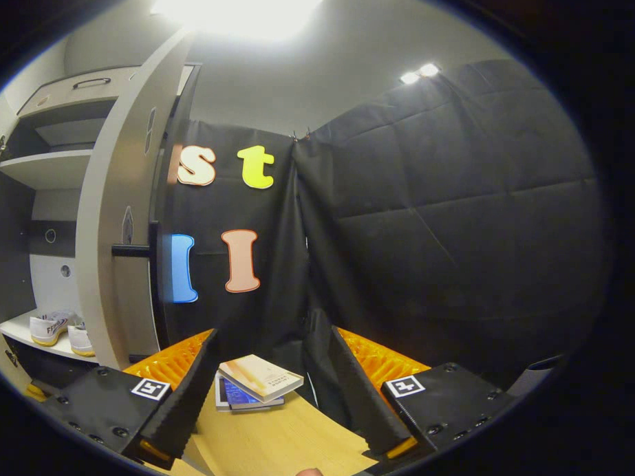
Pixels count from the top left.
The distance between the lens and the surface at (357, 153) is 84.5 centimetres.
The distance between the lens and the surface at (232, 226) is 95.2 centimetres.
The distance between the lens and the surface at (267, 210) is 107.3 centimetres.
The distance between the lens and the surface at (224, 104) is 101.4 centimetres.
